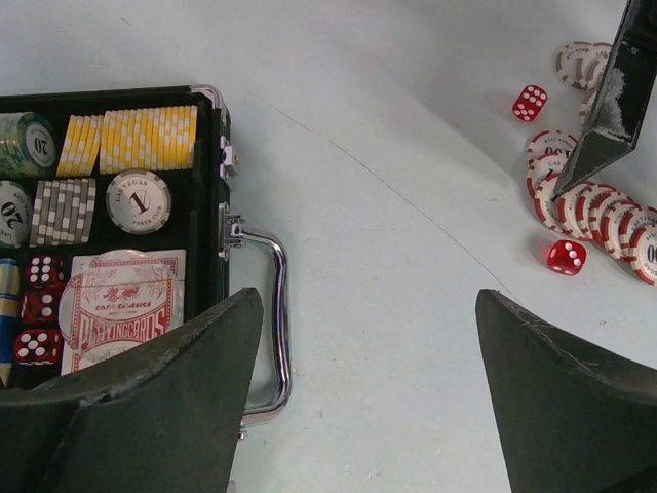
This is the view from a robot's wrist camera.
the spot at pixel (270, 109) depth from viewpoint - 0.319 metres.
depth of the spot at pixel (495, 209) - 0.286 metres.
the spot at pixel (523, 340) to the spot at pixel (270, 109) straight line - 0.264 metres.
distance camera to the spot at pixel (539, 286) - 0.270 metres.
